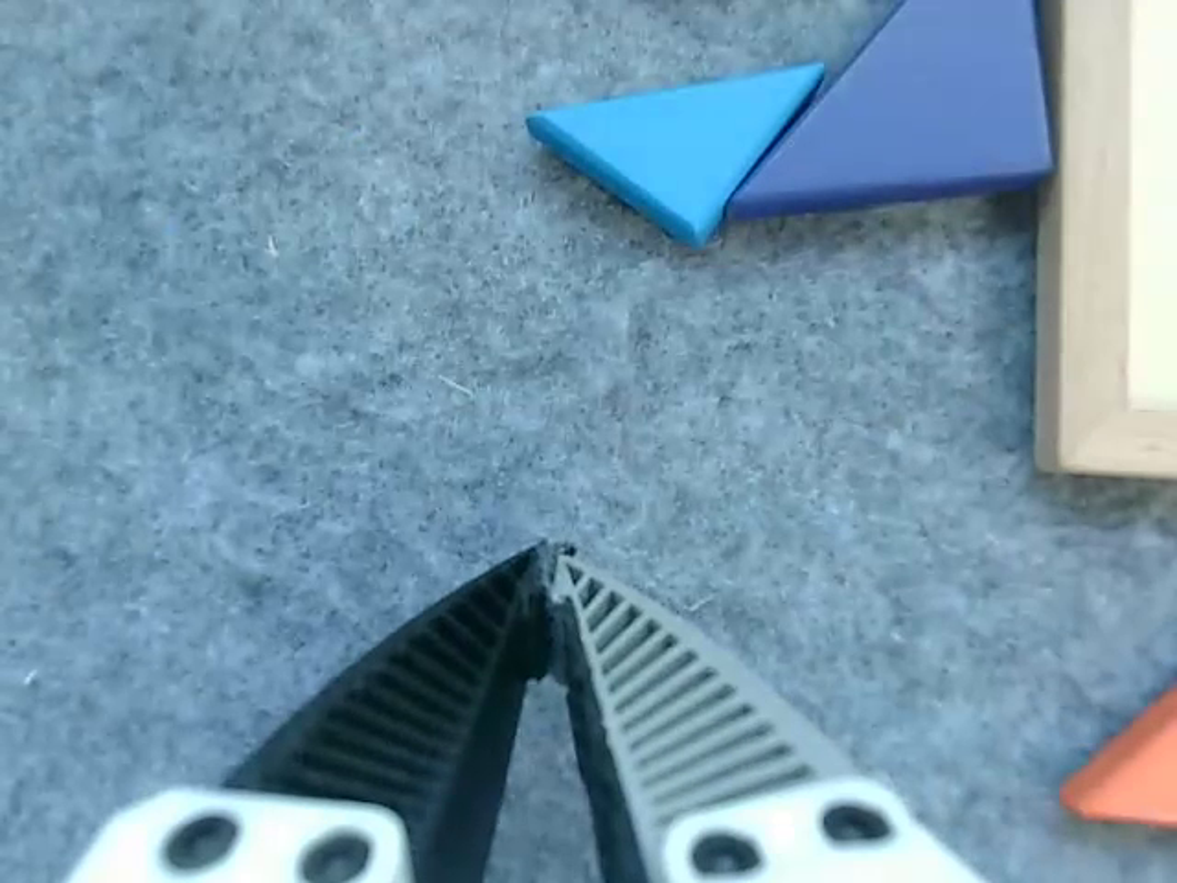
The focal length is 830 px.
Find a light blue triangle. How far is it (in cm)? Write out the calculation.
Pixel: (681, 133)
Edges: (673, 88), (700, 244)
Size in pixels = √((700 - 673)² + (244 - 88)²) = 158 px
True size ≈ 2.4 cm
Distance from the camera = focal length × true size / size in pixels = 830 × 2.4 / 158 = 12.6 cm
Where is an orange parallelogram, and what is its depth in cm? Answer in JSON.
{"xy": [1131, 771], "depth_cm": 11.3}
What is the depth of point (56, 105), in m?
0.148
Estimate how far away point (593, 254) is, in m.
0.135
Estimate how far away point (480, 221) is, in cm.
13.7
